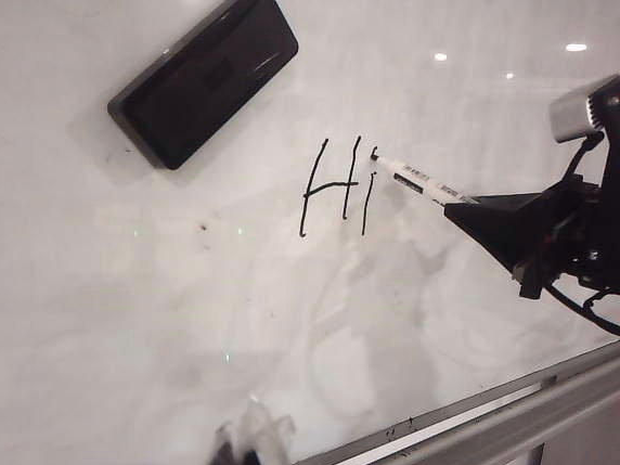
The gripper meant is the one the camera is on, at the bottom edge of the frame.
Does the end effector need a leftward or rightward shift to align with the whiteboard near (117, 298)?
left
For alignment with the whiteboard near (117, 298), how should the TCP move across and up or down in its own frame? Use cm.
left: 10.1 centimetres and down: 9.9 centimetres
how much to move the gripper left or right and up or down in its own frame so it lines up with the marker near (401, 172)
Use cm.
right: 10.7 centimetres and down: 5.7 centimetres
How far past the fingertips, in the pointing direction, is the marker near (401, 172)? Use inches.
13.3 inches
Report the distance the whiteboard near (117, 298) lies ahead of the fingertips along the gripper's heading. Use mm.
205 millimetres
